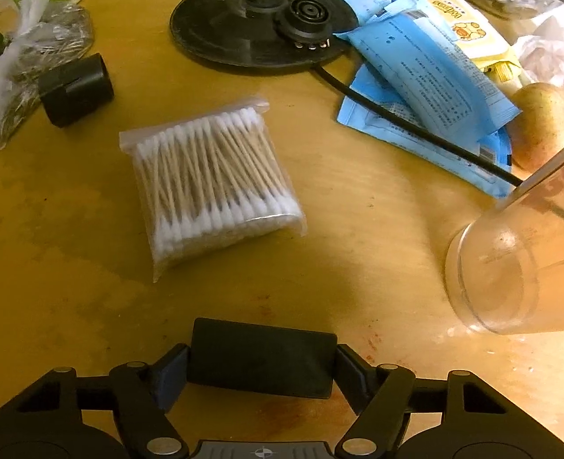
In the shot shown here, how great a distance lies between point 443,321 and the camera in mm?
171

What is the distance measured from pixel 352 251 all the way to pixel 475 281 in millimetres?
70

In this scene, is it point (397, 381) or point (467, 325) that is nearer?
point (397, 381)

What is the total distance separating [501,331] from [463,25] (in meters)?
0.240

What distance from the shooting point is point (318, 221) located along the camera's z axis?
0.185 metres

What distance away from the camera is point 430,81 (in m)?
0.188

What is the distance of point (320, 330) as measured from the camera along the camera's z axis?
0.541 feet

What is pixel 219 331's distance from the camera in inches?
5.22

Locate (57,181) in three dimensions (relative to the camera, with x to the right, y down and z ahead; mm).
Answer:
(-148, -37, 184)

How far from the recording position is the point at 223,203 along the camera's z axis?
159 mm

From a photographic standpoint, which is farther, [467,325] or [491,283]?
[467,325]

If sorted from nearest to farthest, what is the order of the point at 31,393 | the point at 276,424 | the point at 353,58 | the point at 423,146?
the point at 31,393 → the point at 276,424 → the point at 423,146 → the point at 353,58

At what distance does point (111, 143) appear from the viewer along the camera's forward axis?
195 millimetres

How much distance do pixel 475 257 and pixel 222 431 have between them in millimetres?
159

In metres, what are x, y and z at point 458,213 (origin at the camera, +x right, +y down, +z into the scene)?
(0.114, -0.013, 0.195)

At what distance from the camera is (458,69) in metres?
0.184

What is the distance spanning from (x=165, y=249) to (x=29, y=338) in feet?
0.358

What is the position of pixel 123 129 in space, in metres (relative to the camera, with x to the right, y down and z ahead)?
(-0.104, -0.070, 0.199)

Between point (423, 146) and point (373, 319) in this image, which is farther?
point (423, 146)

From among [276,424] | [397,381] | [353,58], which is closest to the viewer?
[397,381]

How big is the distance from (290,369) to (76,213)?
15.5 centimetres

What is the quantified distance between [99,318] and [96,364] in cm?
2.5

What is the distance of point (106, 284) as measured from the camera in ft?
0.540
